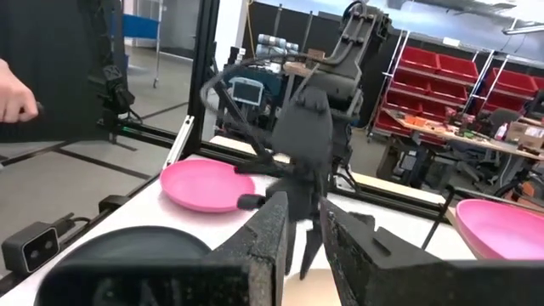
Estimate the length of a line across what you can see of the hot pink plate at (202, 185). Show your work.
True size: about 18.5 cm
Opposite edges: (161, 185), (254, 185)
Size in pixels = 254 - 161 = 93 px
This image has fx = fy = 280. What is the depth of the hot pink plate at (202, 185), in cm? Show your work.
Distance from the camera = focal length * true size / size in pixels = 280 * 18.5 / 93 = 55.7 cm
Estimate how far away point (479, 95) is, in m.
3.600
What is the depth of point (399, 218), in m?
0.634
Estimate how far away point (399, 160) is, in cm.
268.8
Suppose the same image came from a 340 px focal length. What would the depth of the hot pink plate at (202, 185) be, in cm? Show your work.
Distance from the camera = focal length * true size / size in pixels = 340 * 18.5 / 93 = 67.6 cm
